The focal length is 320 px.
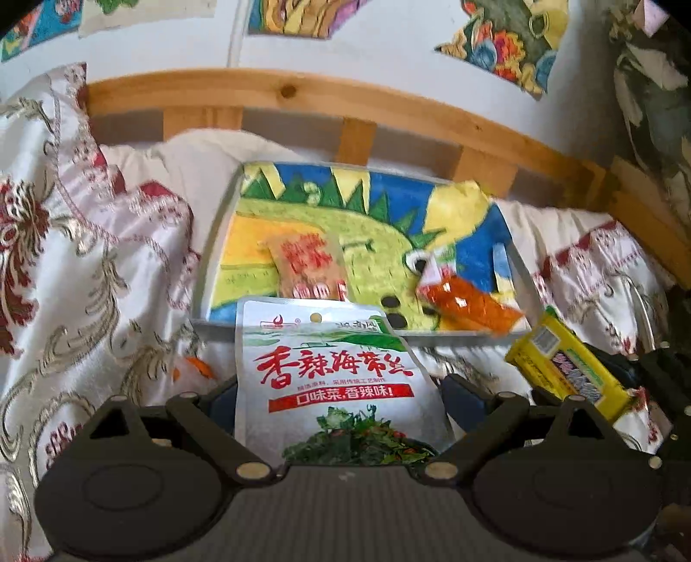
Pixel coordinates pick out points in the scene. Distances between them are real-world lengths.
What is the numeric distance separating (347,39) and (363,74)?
6.4 cm

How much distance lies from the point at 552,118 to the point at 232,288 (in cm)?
63.6

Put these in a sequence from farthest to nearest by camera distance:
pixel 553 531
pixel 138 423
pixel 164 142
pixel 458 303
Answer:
1. pixel 164 142
2. pixel 458 303
3. pixel 138 423
4. pixel 553 531

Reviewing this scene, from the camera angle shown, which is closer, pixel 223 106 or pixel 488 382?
pixel 488 382

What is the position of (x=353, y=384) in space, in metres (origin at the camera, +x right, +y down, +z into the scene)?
(0.002, 0.036, 0.136)

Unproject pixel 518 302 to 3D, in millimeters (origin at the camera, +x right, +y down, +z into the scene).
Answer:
(201, 2, 341)

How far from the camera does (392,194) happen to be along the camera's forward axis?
1.389 feet

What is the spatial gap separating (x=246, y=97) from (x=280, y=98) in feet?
0.150

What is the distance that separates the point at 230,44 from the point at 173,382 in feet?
1.504

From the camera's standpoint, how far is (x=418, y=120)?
15.67 inches

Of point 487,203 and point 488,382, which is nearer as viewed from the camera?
point 488,382

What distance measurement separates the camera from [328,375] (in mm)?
138

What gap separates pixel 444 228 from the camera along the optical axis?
16.27 inches

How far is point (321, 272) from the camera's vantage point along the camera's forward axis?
0.296 m

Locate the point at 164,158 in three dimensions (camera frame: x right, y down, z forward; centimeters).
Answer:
(-22.4, -17.4, 31.6)

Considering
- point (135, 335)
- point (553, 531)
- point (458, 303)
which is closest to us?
point (553, 531)

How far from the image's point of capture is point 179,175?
1.051 ft

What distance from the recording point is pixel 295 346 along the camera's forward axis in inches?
5.89

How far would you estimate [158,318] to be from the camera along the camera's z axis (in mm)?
246

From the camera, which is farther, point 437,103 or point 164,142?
point 437,103

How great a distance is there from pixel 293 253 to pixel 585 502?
0.288 meters

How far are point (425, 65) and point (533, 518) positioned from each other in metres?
0.549

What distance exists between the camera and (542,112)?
448 mm
